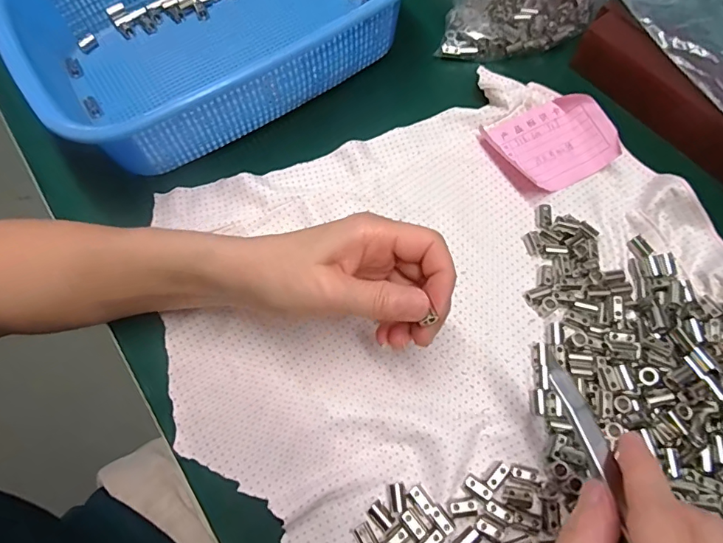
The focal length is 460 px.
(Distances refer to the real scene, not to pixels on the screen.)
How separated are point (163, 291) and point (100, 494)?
1.013 feet

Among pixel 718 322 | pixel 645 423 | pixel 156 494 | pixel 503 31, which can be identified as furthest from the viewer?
pixel 156 494

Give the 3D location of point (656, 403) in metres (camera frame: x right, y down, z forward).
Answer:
(0.165, 0.074, 0.256)

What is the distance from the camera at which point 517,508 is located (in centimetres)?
24.7

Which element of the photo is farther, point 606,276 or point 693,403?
point 606,276

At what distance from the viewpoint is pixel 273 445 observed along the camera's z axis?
0.269 meters

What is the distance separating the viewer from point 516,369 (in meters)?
0.280

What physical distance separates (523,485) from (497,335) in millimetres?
86

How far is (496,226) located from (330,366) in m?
0.151

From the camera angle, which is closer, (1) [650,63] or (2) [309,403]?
(2) [309,403]

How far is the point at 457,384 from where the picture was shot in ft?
0.917

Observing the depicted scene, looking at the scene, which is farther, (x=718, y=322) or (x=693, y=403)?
(x=718, y=322)

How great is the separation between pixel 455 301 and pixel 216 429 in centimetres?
16.8

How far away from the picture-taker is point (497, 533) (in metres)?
0.242

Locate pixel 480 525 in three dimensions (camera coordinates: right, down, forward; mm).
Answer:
(63, 135, 244)

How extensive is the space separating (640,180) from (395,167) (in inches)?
6.92

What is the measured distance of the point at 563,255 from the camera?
30.2 cm

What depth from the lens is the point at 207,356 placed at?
11.43 inches

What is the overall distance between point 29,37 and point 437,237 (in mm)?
350

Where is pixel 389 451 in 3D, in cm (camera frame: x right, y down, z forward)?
(1.6, 10.4, 26.5)

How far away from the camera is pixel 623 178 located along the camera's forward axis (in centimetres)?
33.0

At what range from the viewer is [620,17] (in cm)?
34.0

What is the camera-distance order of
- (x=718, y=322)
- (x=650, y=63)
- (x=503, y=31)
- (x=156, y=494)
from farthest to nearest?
(x=156, y=494) → (x=503, y=31) → (x=650, y=63) → (x=718, y=322)
